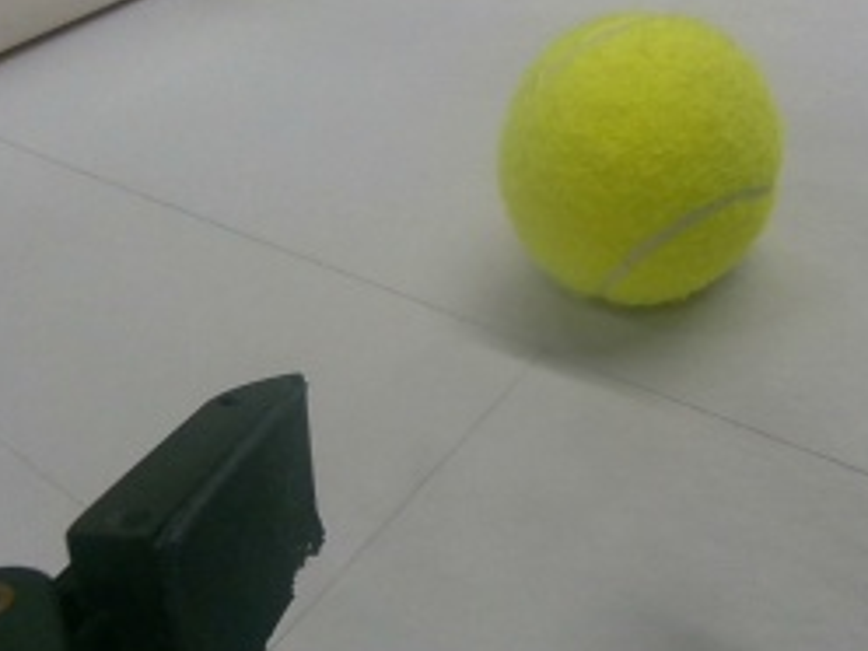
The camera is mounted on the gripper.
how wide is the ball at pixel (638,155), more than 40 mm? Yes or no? yes
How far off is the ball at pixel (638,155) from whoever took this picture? About 15.4 cm from the camera.
